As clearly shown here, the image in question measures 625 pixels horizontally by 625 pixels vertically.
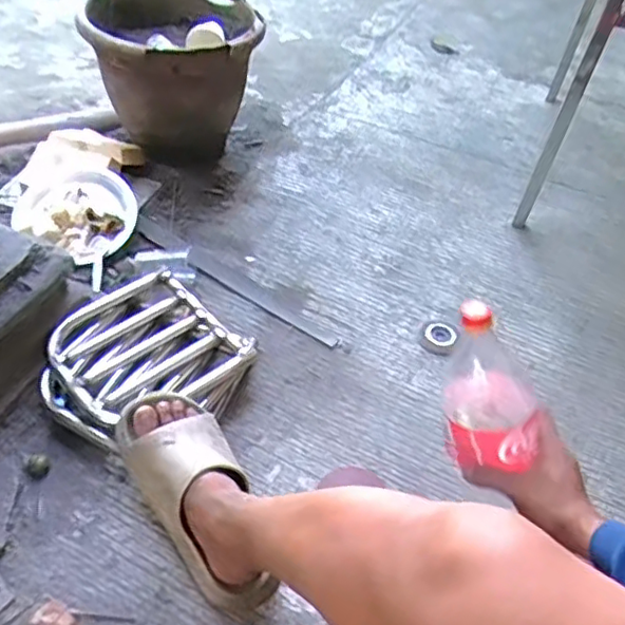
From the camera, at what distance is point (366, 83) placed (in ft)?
5.576

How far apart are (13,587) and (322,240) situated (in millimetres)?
764

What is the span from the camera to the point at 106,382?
945 millimetres

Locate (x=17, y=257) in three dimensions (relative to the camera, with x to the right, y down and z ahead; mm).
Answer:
(-417, -79, 916)

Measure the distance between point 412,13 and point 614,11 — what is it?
3.807ft

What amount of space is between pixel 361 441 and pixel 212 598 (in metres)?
0.299

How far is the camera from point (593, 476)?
3.120ft

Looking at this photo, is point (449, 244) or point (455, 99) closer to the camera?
point (449, 244)

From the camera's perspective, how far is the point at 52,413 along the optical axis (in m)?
0.927

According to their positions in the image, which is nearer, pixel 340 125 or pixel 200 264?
pixel 200 264

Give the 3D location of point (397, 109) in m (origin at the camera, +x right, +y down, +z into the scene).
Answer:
(0.218, -0.522, 1.634)

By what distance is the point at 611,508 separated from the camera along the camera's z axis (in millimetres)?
922

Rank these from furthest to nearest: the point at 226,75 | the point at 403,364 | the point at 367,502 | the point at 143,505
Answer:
the point at 226,75 → the point at 403,364 → the point at 143,505 → the point at 367,502

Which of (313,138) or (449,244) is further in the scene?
(313,138)

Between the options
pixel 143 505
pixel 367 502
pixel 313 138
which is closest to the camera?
pixel 367 502

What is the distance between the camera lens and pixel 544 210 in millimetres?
1354

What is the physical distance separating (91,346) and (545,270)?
2.754 ft

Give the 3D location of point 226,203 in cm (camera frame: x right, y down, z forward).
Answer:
(-17.6, -22.4, 131.3)

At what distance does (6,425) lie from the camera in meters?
0.908

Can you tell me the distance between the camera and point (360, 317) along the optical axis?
1125 mm

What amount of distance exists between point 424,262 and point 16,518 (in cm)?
79.8

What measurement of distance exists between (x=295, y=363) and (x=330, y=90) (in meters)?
0.913

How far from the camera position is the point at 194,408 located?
0.875 metres
